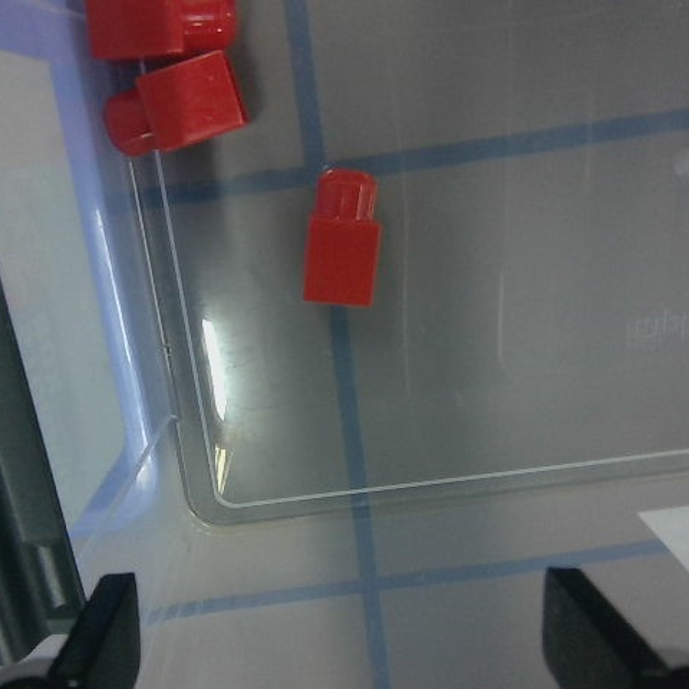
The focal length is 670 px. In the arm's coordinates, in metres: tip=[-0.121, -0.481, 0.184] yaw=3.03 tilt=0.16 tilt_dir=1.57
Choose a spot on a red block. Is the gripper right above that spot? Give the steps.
Red block: at (343, 237)
Going straight down, the gripper lands at: (304, 357)
Gap right in the image ~ 0.016 m
Gap up in the image ~ 0.066 m
Image right, in the arm's axes = (cos(yaw), sin(yaw)) = (cos(3.03), sin(3.03)) = (-0.994, 0.111)
Image up, in the arm's axes = (-sin(yaw), cos(yaw)) = (-0.111, -0.994)
Move = gap right * image right + gap up * image up = 0.016 * (-0.994, 0.111) + 0.066 * (-0.111, -0.994) = (-0.023, -0.064) m
Goal = tip + move = (-0.121, -0.481) + (-0.023, -0.064) = (-0.144, -0.545) m
Distance to move = sqrt((-0.023)**2 + (-0.064)**2) = 0.068 m
Lined up (within 0.02 m)? 0.068 >= 0.02, so no
